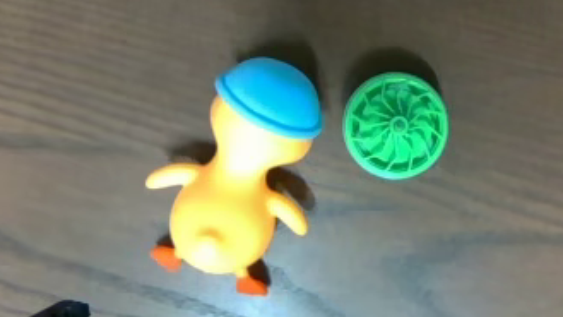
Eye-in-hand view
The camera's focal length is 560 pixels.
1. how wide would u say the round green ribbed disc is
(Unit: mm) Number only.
50
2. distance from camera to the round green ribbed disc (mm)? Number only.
268
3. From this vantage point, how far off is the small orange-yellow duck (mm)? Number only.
253
